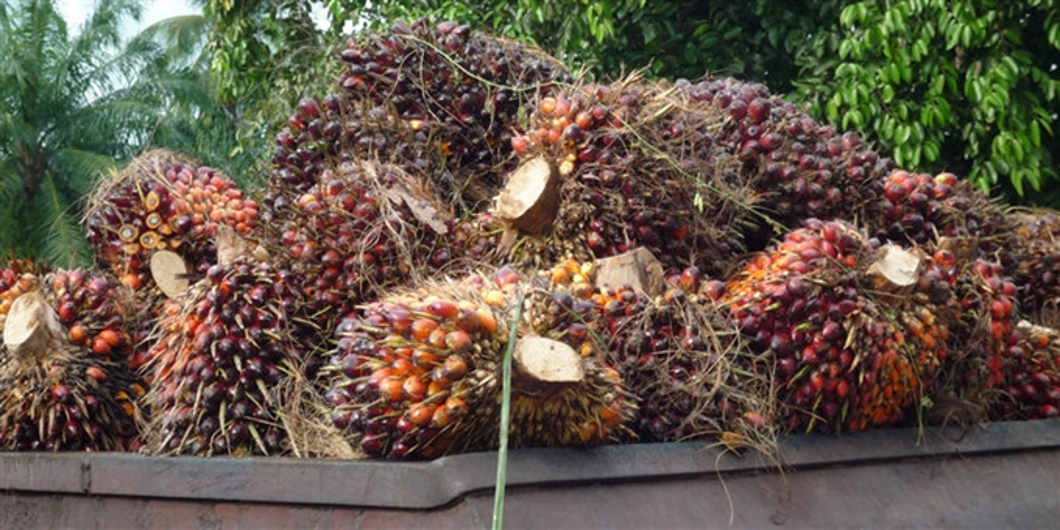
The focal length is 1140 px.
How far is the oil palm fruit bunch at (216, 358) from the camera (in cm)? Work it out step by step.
Opposite edges: (228, 263), (227, 454)
Physical span ≈ 34.0 cm
Apparent span = √((228 - 227)² + (454 - 263)²) = 191 px
Distance = focal length · physical span / apparent span = 1140 · 34.0 / 191 = 202.9 cm
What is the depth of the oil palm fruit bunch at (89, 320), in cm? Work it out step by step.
Opposite edges: (50, 306), (135, 306)
Physical span ≈ 17.0 cm
Apparent span = 135 - 50 = 85 px
Distance = focal length · physical span / apparent span = 1140 · 17.0 / 85 = 228.0 cm
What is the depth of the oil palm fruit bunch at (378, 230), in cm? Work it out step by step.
Opposite edges: (291, 291), (449, 214)
Physical span ≈ 32.7 cm
Apparent span = √((449 - 291)² + (291 - 214)²) = 176 px
Distance = focal length · physical span / apparent span = 1140 · 32.7 / 176 = 211.8 cm
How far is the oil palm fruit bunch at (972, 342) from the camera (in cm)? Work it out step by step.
Opposite edges: (994, 261), (953, 423)
Physical span ≈ 33.0 cm
Apparent span = √((994 - 953)² + (423 - 261)²) = 167 px
Distance = focal length · physical span / apparent span = 1140 · 33.0 / 167 = 225.3 cm
